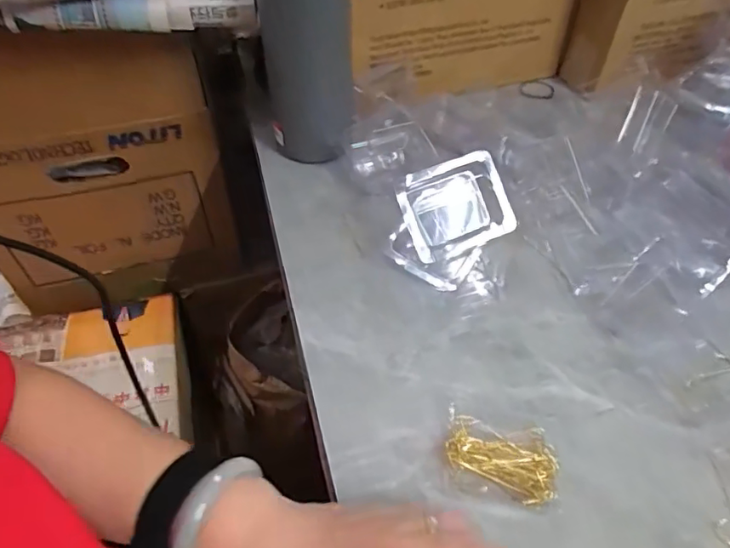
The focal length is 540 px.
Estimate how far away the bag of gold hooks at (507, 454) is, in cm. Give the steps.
Edge pixels: (443, 444), (557, 473)
Actual size ≈ 7.8 cm
Apparent size = √((557 - 443)² + (473 - 444)²) = 118 px
Depth = focal length · actual size / apparent size = 540 · 7.8 / 118 = 35.7 cm
